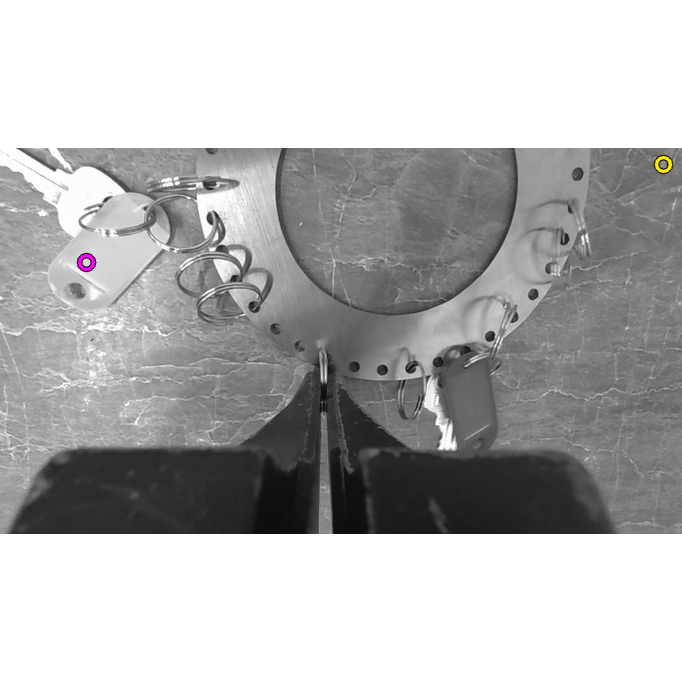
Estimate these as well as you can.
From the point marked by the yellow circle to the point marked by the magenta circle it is 21.1 centimetres.
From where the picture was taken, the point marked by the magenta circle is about 12.9 centimetres away.
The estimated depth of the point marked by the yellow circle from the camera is 14.2 centimetres.
